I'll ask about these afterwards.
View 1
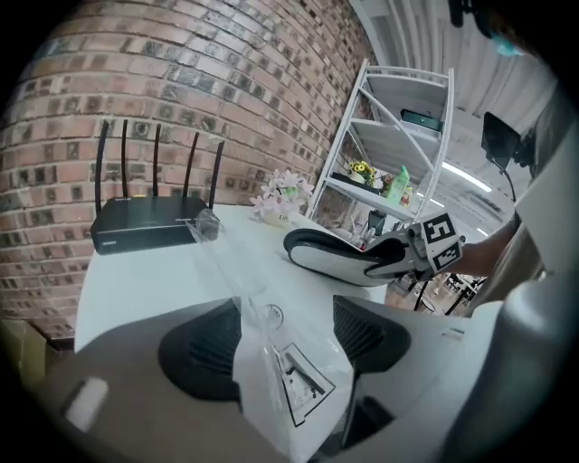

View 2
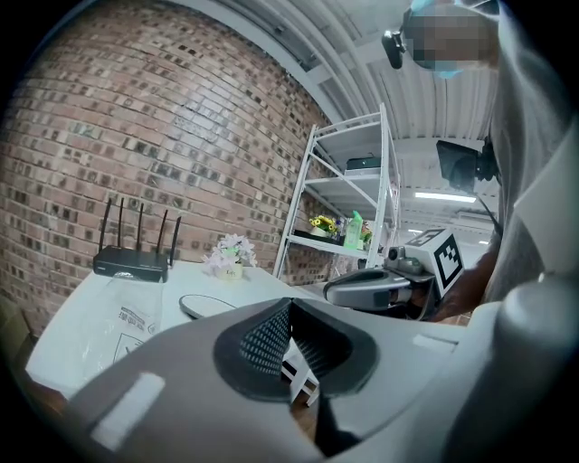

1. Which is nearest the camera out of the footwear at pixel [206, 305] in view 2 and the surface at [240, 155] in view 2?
footwear at pixel [206, 305] in view 2
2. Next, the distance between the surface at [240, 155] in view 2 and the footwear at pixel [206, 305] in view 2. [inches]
29.1
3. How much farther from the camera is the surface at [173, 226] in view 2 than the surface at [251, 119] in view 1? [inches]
4.4
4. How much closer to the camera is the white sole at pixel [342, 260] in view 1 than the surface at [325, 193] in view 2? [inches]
32.5
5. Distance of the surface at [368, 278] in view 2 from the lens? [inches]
7.5
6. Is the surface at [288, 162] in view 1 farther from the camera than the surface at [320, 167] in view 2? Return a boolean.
false
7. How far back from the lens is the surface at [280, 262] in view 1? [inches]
12.1
